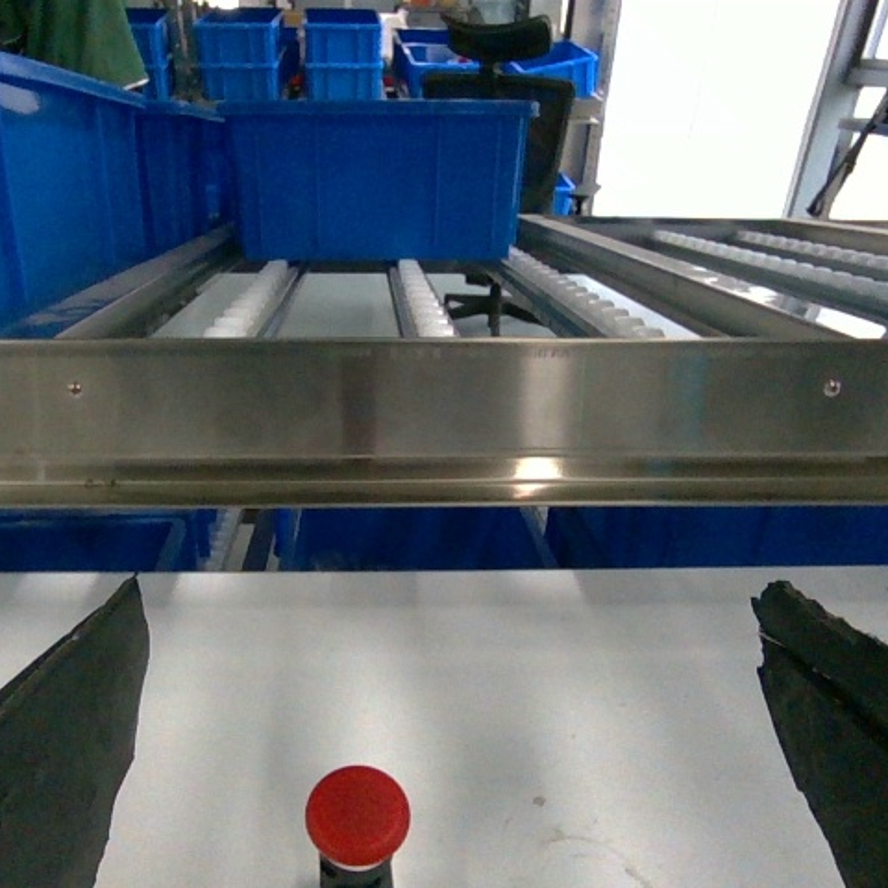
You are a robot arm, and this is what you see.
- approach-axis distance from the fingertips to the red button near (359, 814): 4 in.
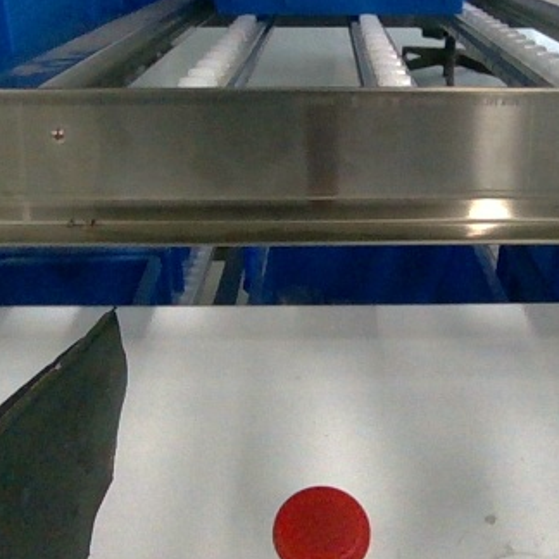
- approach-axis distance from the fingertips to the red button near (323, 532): 4 in.
